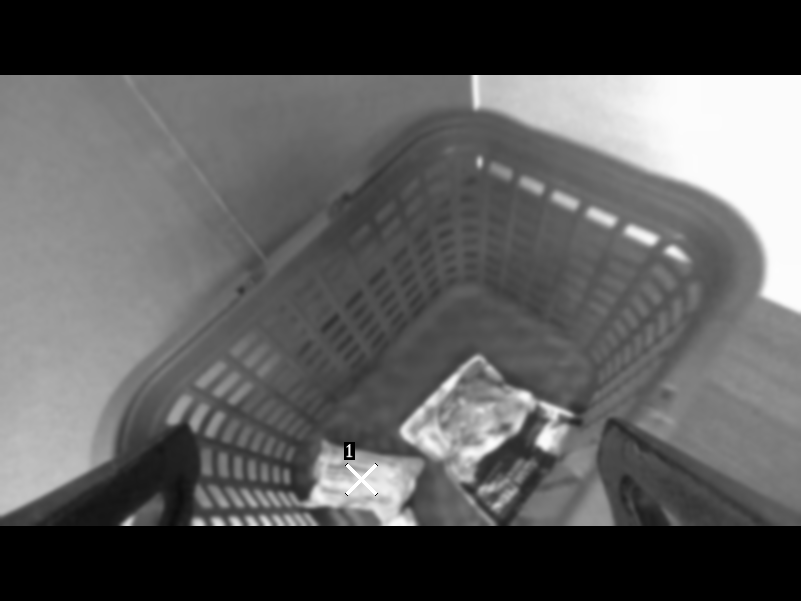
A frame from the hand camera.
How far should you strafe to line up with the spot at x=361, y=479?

4.3 centimetres to the left or so.

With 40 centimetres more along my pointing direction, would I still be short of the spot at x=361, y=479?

no

